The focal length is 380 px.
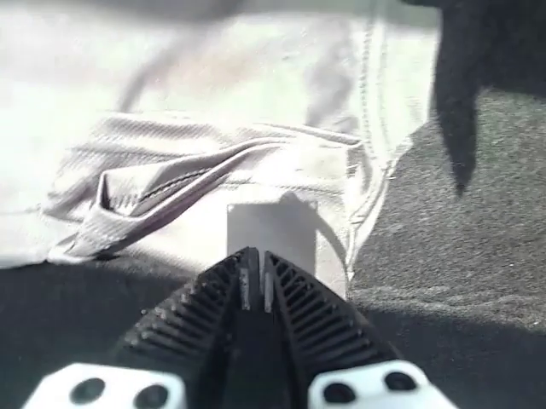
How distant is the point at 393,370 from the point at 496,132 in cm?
13.8

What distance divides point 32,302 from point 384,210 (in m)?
0.19

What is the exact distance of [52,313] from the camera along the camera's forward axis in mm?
204

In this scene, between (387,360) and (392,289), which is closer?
(387,360)

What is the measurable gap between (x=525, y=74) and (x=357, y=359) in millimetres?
151

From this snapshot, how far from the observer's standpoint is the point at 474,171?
18.0cm

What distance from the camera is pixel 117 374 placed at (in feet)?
0.24

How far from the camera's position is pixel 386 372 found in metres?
0.08

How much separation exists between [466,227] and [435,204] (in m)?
0.02

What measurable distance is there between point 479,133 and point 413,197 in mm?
40

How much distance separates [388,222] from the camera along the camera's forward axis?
7.37 inches

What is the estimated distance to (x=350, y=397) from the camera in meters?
0.07

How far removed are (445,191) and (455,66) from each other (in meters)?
0.06

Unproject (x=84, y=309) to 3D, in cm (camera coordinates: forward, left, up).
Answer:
(20.3, 10.3, -5.5)

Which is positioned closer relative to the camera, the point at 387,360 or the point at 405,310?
the point at 387,360

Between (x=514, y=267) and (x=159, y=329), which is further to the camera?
(x=514, y=267)

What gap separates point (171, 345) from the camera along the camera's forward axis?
8.5 cm

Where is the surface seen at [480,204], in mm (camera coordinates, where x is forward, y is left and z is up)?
(184, -95, 0)

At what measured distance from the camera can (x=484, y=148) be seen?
0.18m

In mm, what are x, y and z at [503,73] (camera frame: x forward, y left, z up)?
(166, -96, 57)

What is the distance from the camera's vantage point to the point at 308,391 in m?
0.07
